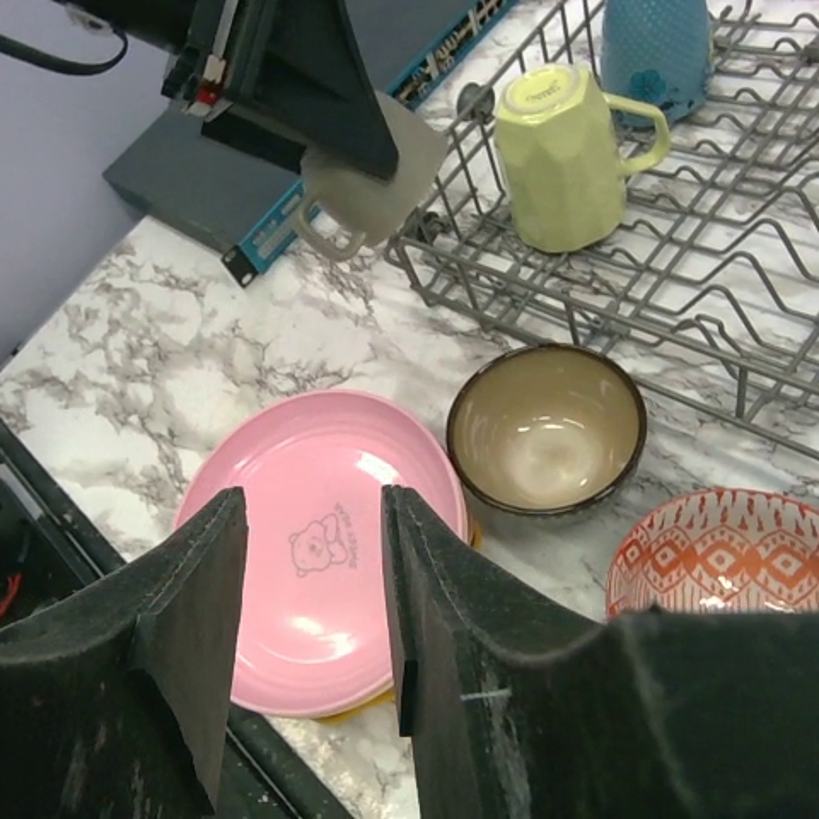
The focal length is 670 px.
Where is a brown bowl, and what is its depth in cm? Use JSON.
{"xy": [548, 427], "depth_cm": 43.3}
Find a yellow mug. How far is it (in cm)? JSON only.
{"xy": [567, 171], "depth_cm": 44.3}
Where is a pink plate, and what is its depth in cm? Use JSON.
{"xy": [313, 459], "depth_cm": 44.6}
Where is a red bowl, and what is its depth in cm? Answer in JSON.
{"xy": [719, 550], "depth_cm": 35.1}
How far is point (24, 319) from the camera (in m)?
0.798
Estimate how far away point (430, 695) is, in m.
0.082
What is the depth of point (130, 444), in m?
0.600
